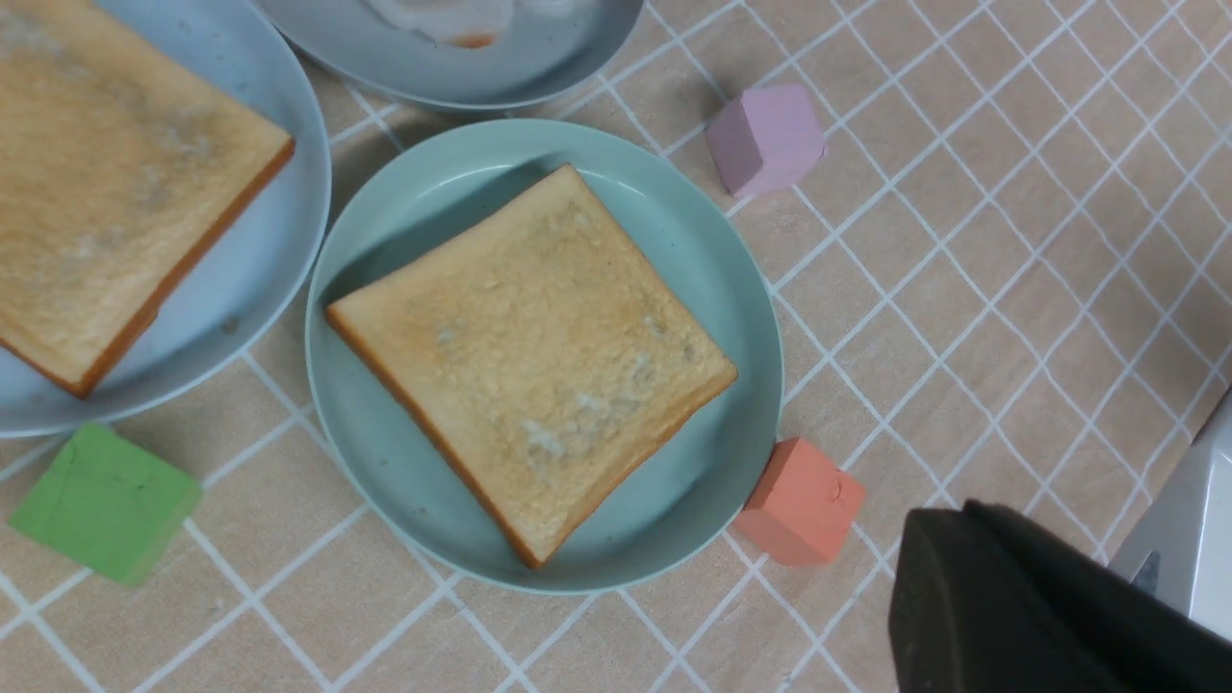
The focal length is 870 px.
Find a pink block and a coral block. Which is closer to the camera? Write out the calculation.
Pink block: pixel (768, 139), depth ~ 38.4 cm
Coral block: pixel (804, 500), depth ~ 33.7 cm
Compare the depths: 33.7 < 38.4
Closer: coral block
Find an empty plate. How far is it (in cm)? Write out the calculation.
Location: (712, 249)
Edges: (306, 357), (782, 357)
Size in the image = 782 - 306 = 476 px
Actual size ~ 18.9 cm
Distance from the camera = focal length * actual size / size in the image = 870 * 18.9 / 476 = 34.5 cm
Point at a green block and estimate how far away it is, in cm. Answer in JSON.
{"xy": [101, 500], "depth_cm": 25.3}
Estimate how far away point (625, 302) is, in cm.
34.3
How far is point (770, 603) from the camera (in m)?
0.355
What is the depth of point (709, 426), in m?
0.370
